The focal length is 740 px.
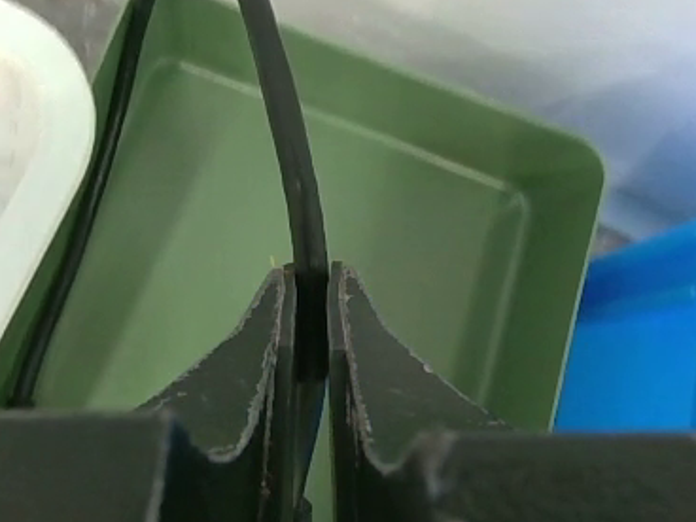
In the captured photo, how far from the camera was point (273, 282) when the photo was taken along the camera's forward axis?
5.22 inches

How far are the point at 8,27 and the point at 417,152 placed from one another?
17.5cm

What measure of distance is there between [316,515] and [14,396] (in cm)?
11.8

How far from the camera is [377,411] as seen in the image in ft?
0.261

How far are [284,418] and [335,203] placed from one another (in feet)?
0.743

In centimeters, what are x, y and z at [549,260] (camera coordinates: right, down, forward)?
(7.8, -0.1, 29.3)

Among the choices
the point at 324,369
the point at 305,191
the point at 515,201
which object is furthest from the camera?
the point at 515,201

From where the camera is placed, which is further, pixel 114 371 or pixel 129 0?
pixel 114 371

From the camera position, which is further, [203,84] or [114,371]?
[203,84]

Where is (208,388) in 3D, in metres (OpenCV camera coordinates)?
(-0.016, 0.015, 0.088)

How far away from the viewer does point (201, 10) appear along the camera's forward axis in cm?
25.7

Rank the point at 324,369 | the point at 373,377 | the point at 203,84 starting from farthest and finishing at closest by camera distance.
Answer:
the point at 203,84
the point at 324,369
the point at 373,377

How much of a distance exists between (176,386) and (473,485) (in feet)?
0.204

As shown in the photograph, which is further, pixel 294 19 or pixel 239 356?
pixel 294 19

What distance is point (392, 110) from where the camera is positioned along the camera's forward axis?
0.291 metres

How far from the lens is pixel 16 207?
0.594ft

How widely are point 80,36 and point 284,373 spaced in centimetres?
25.9

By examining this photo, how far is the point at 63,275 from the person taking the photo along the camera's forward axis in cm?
27.4

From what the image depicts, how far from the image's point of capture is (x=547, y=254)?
11.64 inches

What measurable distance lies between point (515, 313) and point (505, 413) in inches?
1.65

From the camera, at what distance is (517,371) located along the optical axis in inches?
11.39

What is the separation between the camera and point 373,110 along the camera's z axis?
29.6cm

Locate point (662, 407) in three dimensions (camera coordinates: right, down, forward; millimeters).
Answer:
(98, 45, 238)
